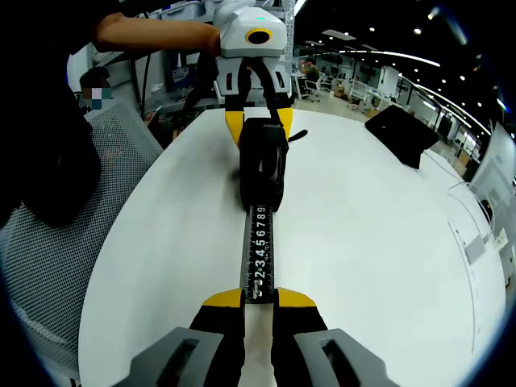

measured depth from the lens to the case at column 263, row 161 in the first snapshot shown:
0.153 m
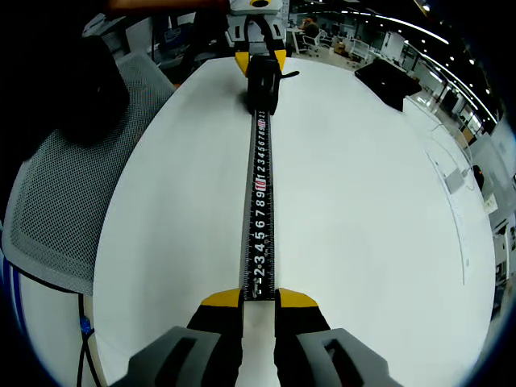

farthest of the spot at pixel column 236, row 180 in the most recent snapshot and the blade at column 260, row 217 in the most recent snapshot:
the spot at pixel column 236, row 180 in the most recent snapshot
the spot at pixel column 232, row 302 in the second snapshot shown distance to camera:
0.082 m
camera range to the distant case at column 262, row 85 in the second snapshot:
0.191 m
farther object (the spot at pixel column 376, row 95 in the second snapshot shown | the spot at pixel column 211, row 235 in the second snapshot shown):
the spot at pixel column 376, row 95 in the second snapshot shown
